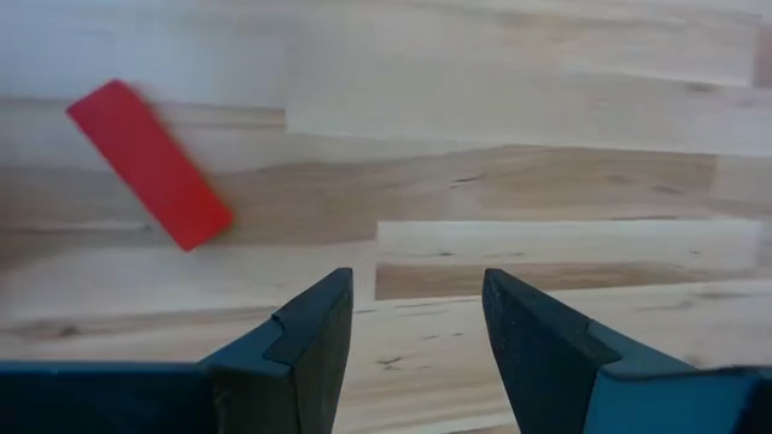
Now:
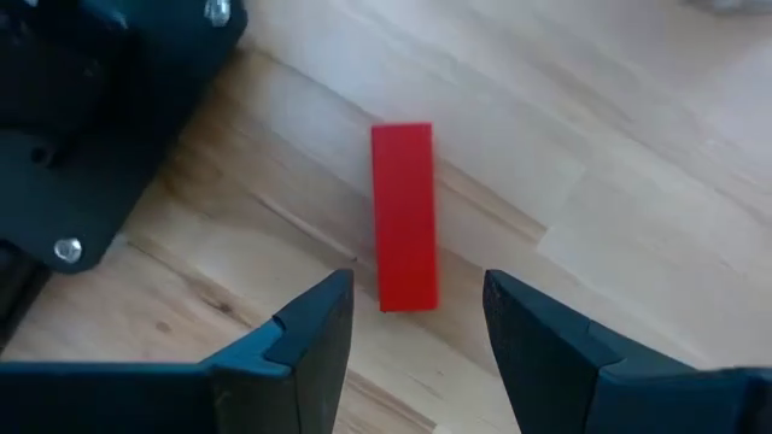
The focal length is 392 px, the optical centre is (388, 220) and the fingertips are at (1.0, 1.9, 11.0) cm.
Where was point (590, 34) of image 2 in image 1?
out of view
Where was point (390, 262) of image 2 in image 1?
[166, 211]
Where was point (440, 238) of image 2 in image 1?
[202, 168]
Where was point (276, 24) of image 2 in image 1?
out of view
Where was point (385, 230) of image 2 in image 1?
[142, 189]
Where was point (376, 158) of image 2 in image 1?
[91, 134]
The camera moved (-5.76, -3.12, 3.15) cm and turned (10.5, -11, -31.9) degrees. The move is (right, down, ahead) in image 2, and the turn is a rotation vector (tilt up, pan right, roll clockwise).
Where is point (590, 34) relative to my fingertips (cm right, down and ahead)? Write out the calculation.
In image 1: out of view, so can't triangulate
Depth by eye ≈ 16.8 cm
Right of the camera ≈ 8.8 cm
Down from the camera ≈ -8.1 cm
From the fingertips = (right, down, depth) - fingertips = (8.8, -8.1, 16.8) - (1.0, 1.9, 11.0) = (7.8, -10.0, 5.8) cm
Would closing now pinch that exact spot? no
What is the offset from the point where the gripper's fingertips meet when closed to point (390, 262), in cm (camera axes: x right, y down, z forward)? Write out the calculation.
In image 1: (166, 211)
Lens distortion: small
With the camera's turn undone = (166, 211) rotated by (-10.5, 11, 31.9) degrees = (271, 191)
Parallax in x = 271 - 390 = -119 px
Pixels from centre = 271 - 388 = -117 px
Depth = (focal length · move right - pixels from centre · move ahead) / parallax = (392 · (-5.76) - (-117) · 3.15) / (-119) = (-2257.92 - (-368.55)) / (-119) = -1889.37 / (-119) = 15.9 cm
Right of the camera = (x - centre x) · depth / focal length = (390 - 388) · 15.9 / 392 = 0.1 cm
Down from the camera = (y - centre y) · depth / focal length = (262 - 220) · 15.9 / 392 = 1.7 cm
From the fingertips = (right, down, depth) - fingertips = (0.1, 1.7, 15.9) - (1.0, 1.9, 11.0) = (-0.9, -0.2, 4.9) cm
Would closing now pinch that exact spot? no
